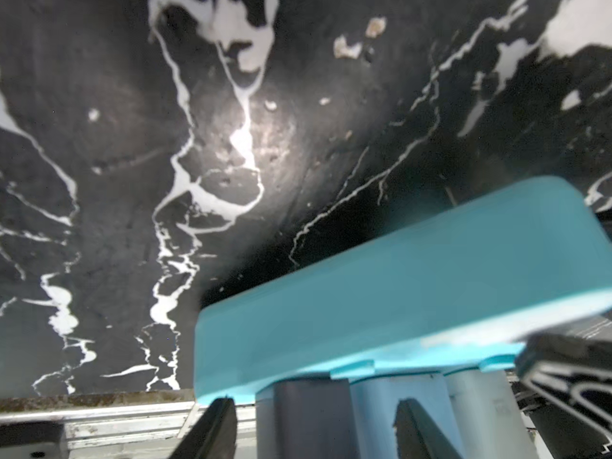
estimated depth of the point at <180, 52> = 6.8 centimeters
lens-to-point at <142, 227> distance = 9.7 centimeters
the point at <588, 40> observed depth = 8.2 centimeters
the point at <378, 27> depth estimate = 7.1 centimeters
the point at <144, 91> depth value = 7.2 centimeters
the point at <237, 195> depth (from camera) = 9.5 centimeters
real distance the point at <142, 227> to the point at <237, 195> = 3.0 centimeters
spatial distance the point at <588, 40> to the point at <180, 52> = 10.2 centimeters
